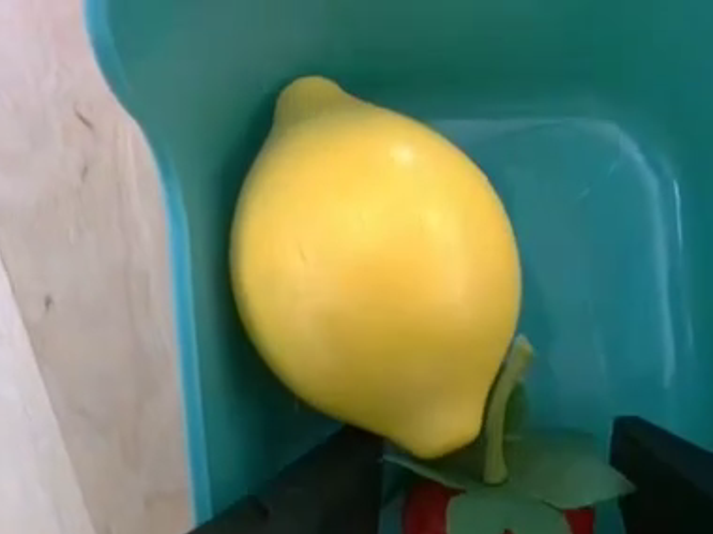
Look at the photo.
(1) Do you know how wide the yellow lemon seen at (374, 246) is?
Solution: about 4.3 centimetres
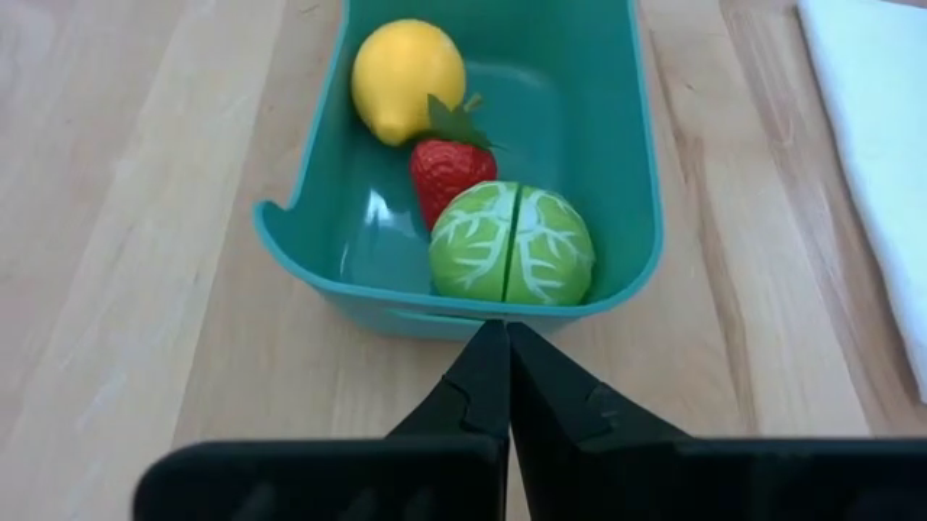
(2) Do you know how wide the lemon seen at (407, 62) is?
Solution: about 4.2 centimetres
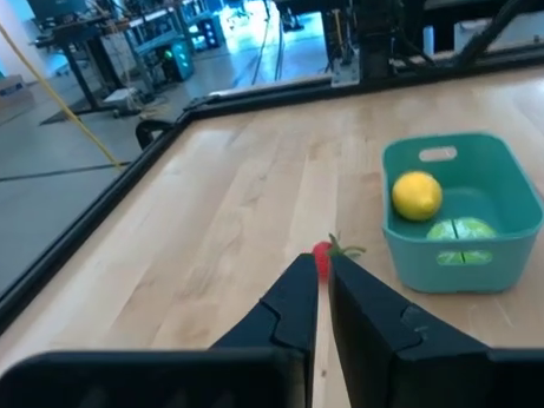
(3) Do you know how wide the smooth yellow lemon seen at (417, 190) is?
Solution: about 4.1 centimetres
